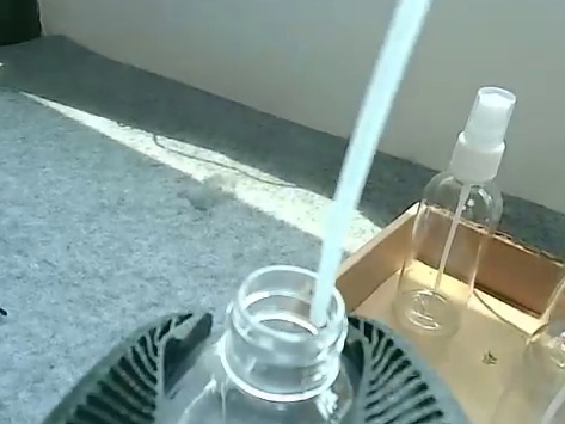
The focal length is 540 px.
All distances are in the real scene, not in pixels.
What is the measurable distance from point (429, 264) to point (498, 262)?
7.2 centimetres

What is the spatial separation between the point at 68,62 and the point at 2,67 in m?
0.069

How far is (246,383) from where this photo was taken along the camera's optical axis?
0.102 meters

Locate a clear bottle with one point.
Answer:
(278,350)

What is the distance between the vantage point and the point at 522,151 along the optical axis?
1.416ft

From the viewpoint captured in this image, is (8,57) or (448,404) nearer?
(448,404)

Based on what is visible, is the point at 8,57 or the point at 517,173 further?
the point at 8,57

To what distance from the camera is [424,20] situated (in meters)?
0.432

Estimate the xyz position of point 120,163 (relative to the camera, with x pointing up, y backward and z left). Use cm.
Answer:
(4.1, -45.3, 13.6)

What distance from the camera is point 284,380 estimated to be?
100mm

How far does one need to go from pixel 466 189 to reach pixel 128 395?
0.702ft

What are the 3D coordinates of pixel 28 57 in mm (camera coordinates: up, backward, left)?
(181, -641, 299)

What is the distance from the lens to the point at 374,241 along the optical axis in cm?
31.5

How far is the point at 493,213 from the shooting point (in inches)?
10.76

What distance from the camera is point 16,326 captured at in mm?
297

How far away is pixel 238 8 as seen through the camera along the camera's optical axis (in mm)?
527

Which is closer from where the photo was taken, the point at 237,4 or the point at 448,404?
the point at 448,404

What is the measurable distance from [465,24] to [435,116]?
0.256ft
